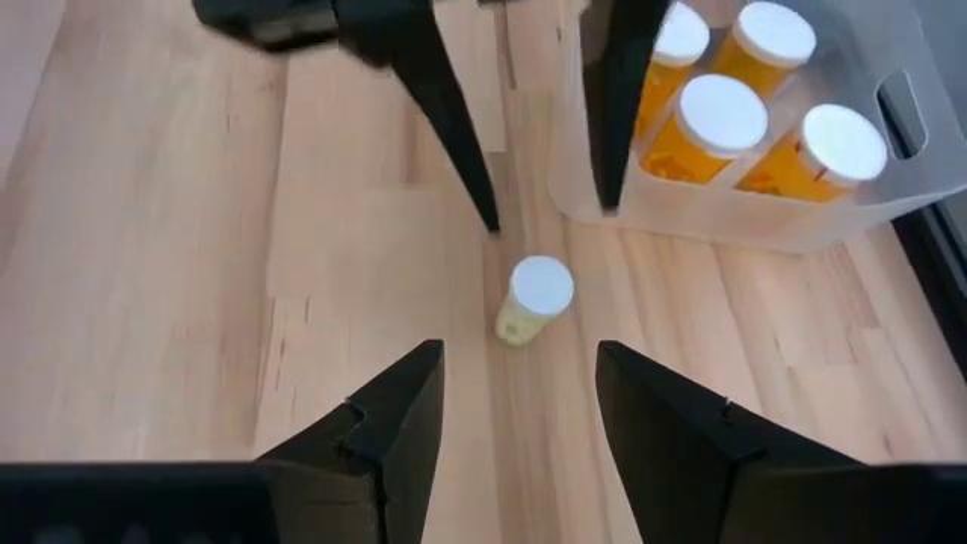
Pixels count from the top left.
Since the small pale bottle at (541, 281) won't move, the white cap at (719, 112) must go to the left in the image to meet it.
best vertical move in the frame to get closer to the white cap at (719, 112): up
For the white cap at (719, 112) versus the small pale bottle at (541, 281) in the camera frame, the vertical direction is up.
